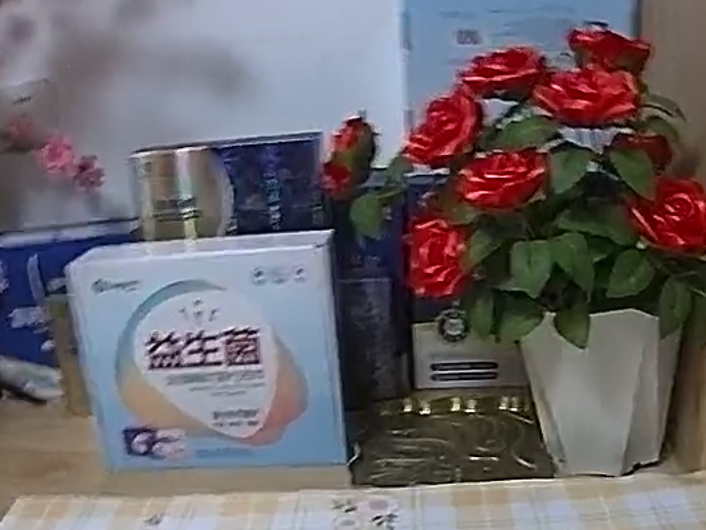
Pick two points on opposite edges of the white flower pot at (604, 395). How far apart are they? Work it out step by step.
Actual size ≈ 12.9 cm
Edge pixels: (536, 402), (670, 386)
Size in pixels = √((670 - 536)² + (402 - 386)²) = 135 px
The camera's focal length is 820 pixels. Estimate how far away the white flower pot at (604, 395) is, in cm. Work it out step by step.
Depth = focal length × actual size / size in pixels = 820 × 12.9 / 135 = 78.4 cm
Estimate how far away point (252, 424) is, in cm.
82.4
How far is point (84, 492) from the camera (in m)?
0.80
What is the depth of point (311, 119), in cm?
99.4
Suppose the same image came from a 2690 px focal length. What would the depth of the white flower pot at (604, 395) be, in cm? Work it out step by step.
Depth = focal length × actual size / size in pixels = 2690 × 12.9 / 135 = 257.0 cm
